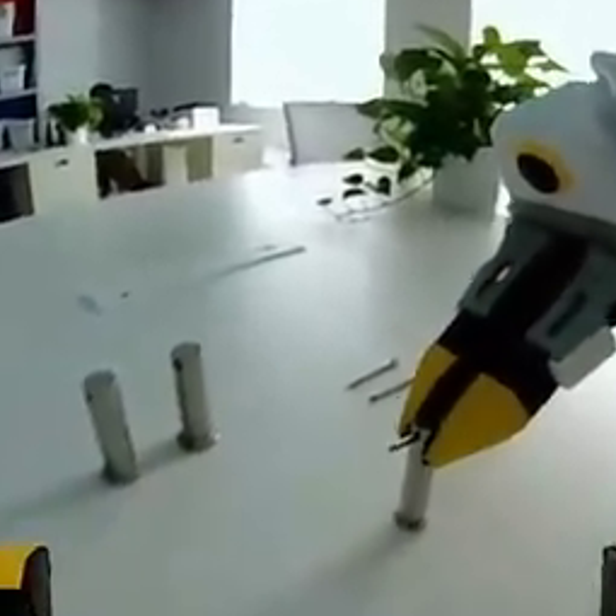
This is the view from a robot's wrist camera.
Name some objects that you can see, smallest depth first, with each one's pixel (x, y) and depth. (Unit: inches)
green potted plant: [445, 100], 33.1 in
white cabinet: [66, 177], 101.2 in
green potted plant: [78, 114], 110.9 in

